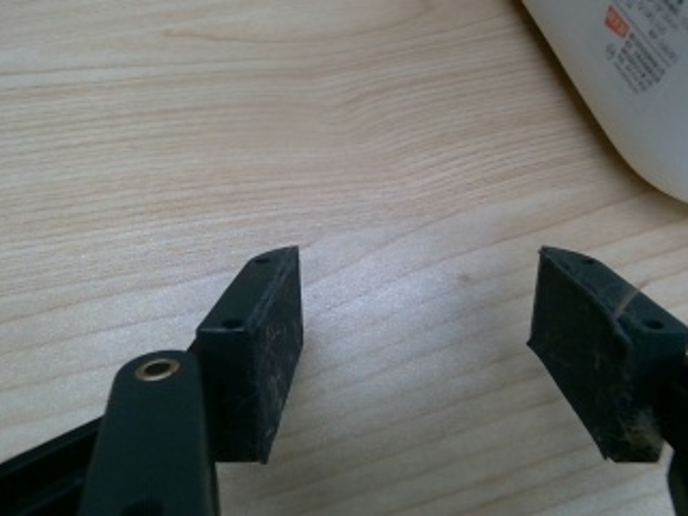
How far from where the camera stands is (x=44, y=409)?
0.106m

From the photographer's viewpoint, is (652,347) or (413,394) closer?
(652,347)

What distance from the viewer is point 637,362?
6.6 centimetres

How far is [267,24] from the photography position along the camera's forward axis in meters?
0.167

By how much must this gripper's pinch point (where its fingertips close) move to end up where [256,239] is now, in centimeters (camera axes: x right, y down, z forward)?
(-4.0, -1.2, 1.3)

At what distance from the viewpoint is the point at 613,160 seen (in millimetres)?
138

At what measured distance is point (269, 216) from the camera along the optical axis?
13.0 centimetres

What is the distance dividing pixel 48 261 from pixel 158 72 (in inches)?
2.80

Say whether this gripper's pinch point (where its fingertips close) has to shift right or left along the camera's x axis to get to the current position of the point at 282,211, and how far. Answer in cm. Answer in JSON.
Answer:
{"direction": "left", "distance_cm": 3.3}

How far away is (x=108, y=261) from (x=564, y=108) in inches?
5.67

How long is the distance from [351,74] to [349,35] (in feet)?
0.065

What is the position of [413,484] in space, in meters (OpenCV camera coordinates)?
(0.015, 0.048, 0.098)

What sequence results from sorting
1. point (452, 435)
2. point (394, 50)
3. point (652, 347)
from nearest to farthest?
point (652, 347)
point (452, 435)
point (394, 50)

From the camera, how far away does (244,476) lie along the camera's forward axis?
99 mm

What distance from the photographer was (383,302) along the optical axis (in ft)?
0.385

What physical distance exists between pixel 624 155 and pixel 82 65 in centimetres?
17.1

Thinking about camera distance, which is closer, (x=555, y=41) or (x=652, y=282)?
(x=652, y=282)

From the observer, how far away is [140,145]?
141 millimetres

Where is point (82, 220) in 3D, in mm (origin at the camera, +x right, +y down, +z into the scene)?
(-70, -10, 129)

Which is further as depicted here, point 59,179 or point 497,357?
point 59,179

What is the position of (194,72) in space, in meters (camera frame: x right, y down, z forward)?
(-0.049, -0.061, 0.156)

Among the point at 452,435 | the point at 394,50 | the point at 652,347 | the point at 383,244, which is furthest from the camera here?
the point at 394,50

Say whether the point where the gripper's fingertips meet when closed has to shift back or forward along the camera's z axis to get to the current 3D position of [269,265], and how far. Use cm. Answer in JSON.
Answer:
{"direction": "back", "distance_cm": 2.6}

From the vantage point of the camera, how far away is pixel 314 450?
10.1 cm

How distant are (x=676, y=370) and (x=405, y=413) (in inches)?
2.19

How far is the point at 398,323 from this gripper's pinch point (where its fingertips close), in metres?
0.009

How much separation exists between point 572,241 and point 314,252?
71 millimetres
